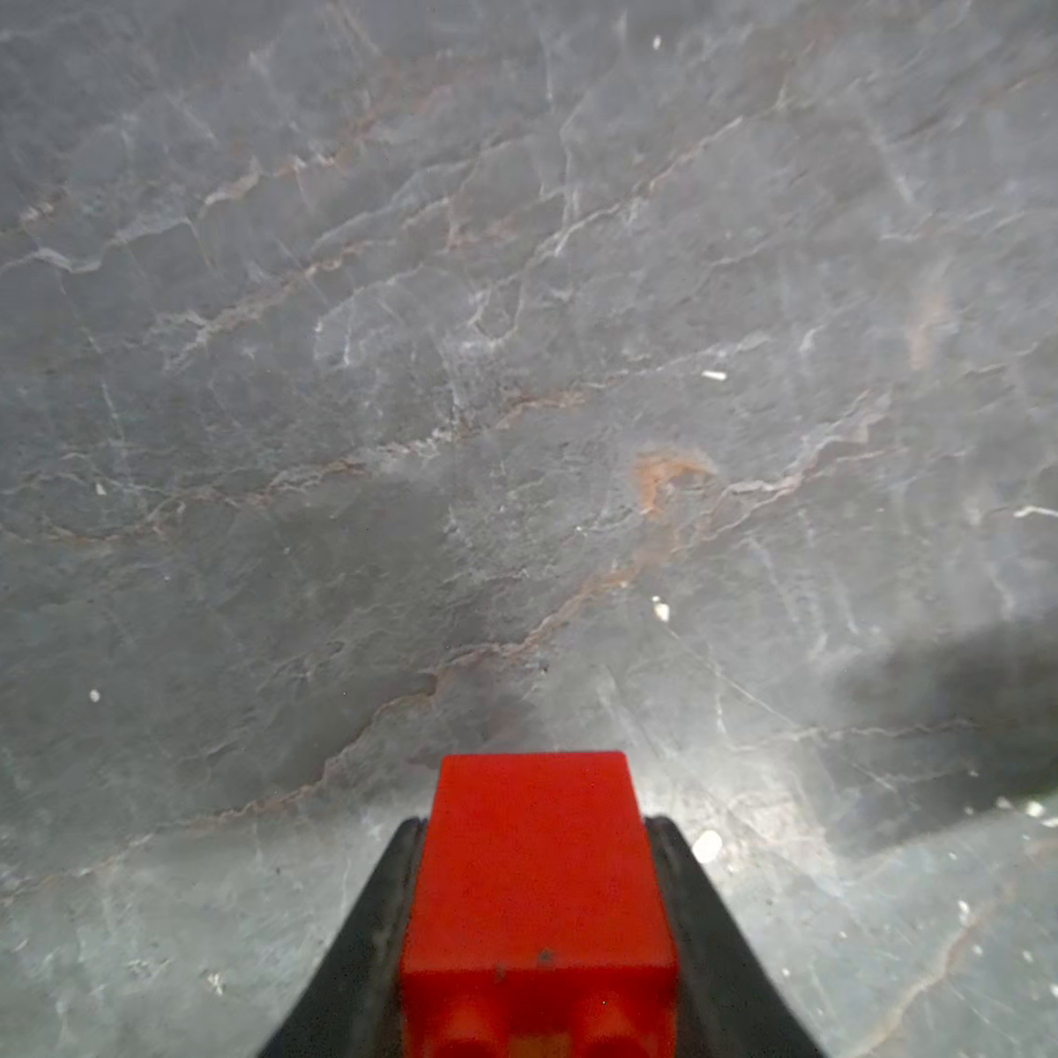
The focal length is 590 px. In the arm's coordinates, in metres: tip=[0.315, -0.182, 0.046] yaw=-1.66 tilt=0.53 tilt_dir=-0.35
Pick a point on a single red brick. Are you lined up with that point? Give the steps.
Single red brick: at (532, 917)
Going straight down, the gripper lands at: (533, 868)
Error right in the picture ≈ -0.004 m
Error up in the picture ≈ 0.007 m (as if seen from straight overhead; perspective puts the point's pixel below the landing spot)
Picture right, in the arm's axes = (cos(yaw), sin(yaw)) = (cos(-1.66), sin(-1.66)) = (-0.089, -0.996)
Picture up, in the arm's axes = (-sin(yaw), cos(yaw)) = (0.996, -0.089)
Move = error right × picture right + error up × picture up = -0.004 × (-0.089, -0.996) + 0.007 × (0.996, -0.089) = (0.007, 0.003) m
New position = tip + move = (0.315, -0.182) + (0.007, 0.003) = (0.322, -0.179) m
Distance to move = √(0.007² + 0.003²) = 0.008 m
Lined up (within 0.02 m)? 0.008 < 0.02, so yes
